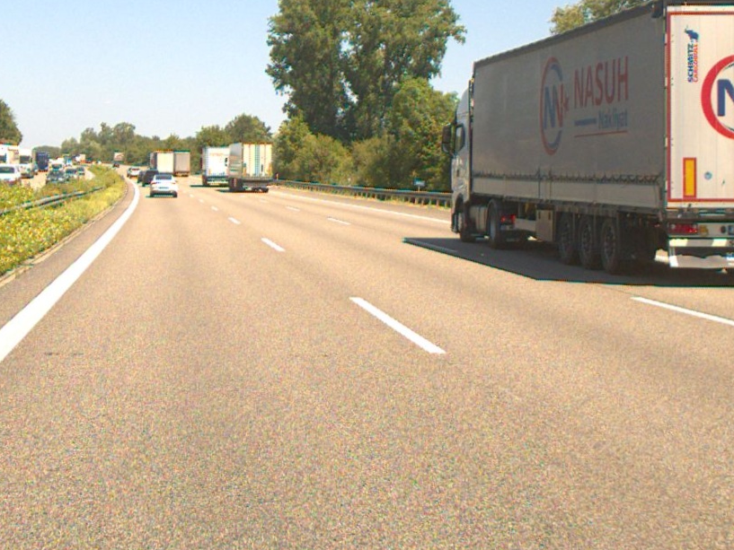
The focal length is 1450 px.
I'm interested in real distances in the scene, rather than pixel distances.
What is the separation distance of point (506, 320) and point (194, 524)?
33.0 feet

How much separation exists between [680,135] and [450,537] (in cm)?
1538

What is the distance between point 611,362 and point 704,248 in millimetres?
8668

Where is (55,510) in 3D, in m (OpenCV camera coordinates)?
(-1.44, 1.04, 6.69)

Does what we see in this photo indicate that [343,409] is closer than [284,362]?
Yes

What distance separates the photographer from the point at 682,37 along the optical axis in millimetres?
20915

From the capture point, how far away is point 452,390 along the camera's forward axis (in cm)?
1069

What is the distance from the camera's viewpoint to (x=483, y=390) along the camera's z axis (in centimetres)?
1087

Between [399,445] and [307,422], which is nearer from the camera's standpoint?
[399,445]

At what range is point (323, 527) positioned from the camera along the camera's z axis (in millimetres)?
6543

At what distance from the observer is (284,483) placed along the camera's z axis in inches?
290

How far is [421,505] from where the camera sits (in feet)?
22.7

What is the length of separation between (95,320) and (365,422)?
6.78 m

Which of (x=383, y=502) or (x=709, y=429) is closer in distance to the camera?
(x=383, y=502)

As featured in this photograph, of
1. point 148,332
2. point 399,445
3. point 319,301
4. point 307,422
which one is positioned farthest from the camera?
point 319,301

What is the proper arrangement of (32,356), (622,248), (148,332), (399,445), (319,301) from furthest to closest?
(622,248) > (319,301) > (148,332) > (32,356) > (399,445)

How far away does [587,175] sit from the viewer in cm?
2547

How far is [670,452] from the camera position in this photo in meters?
8.56

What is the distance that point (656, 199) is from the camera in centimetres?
2217

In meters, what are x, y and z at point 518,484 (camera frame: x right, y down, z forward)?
(0.75, 1.00, 7.54)

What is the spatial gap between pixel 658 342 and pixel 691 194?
22.5ft

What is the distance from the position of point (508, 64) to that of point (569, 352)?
62.2 ft

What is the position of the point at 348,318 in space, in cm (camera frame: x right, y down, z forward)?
(-22, 46, 1609)
